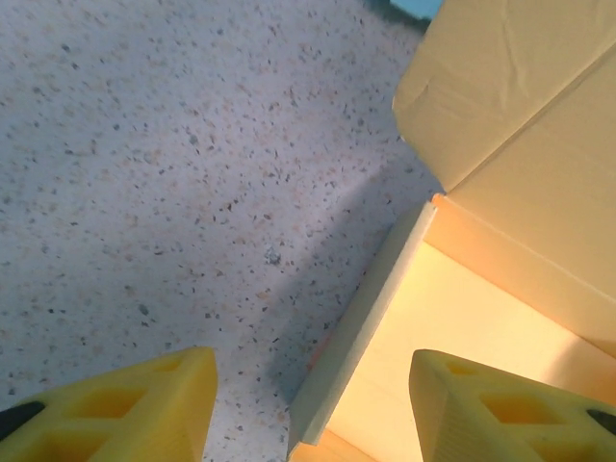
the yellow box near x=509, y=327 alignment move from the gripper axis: Right: 9cm; down: 5cm.
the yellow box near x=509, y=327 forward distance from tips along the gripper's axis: 7cm.
